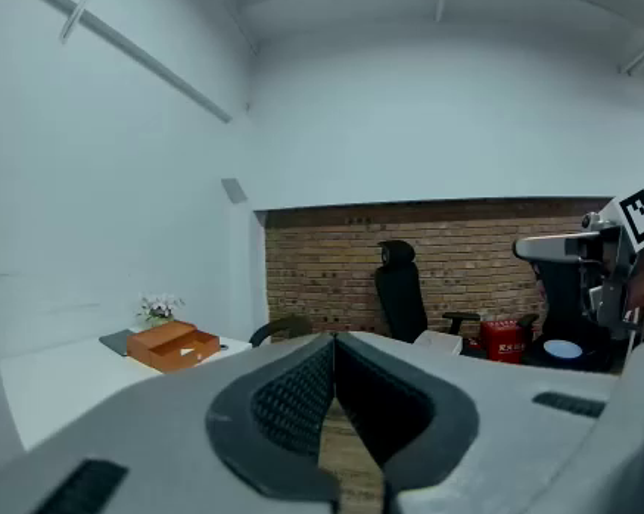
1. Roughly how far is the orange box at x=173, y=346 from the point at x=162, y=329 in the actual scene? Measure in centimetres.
10.6
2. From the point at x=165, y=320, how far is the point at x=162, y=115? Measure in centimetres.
111.0
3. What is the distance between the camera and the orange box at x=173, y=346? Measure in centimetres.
76.0
